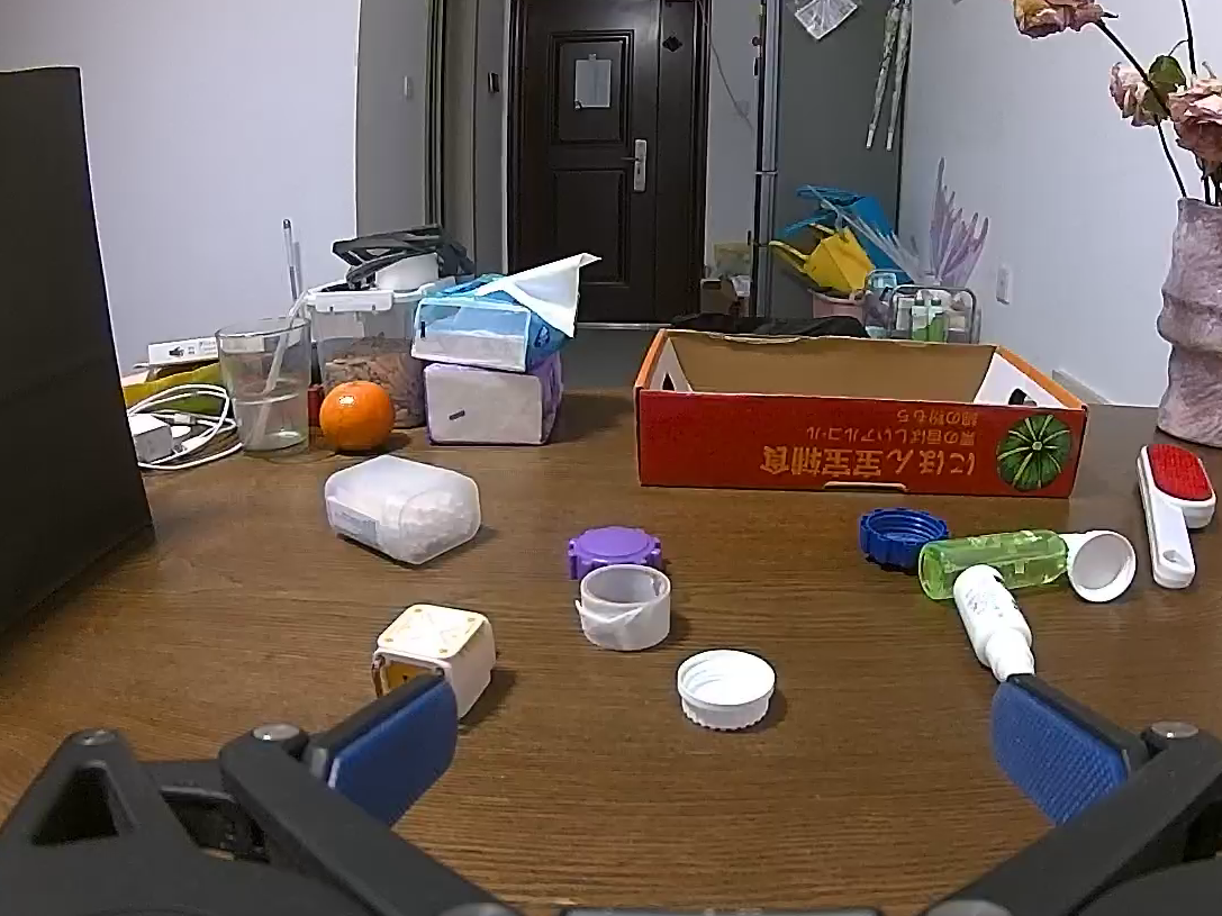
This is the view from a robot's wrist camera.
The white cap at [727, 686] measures 40 millimeters across.
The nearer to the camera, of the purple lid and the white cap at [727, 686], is the white cap.
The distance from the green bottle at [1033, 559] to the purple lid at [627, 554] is 228 millimeters.
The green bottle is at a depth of 454 millimeters.
